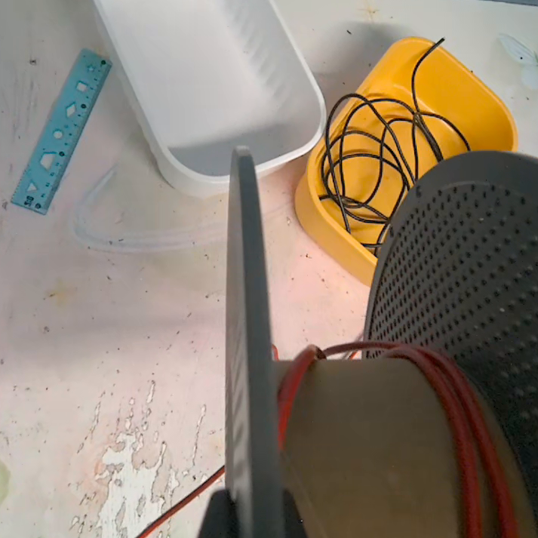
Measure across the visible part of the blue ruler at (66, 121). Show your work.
True size ≈ 15.6 cm
Endpoints: (27, 209), (97, 54)
Size in the image = √((97 − 27)² + (209 − 54)²) = 170 px
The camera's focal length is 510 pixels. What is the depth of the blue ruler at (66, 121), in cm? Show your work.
Depth = focal length × true size / size in the image = 510 × 15.6 / 170 = 46.8 cm
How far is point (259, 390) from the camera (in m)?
0.072
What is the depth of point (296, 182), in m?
0.512
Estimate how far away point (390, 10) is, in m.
0.627
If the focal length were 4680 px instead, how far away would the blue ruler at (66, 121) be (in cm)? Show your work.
Depth = focal length × true size / size in the image = 4680 × 15.6 / 170 = 429.5 cm
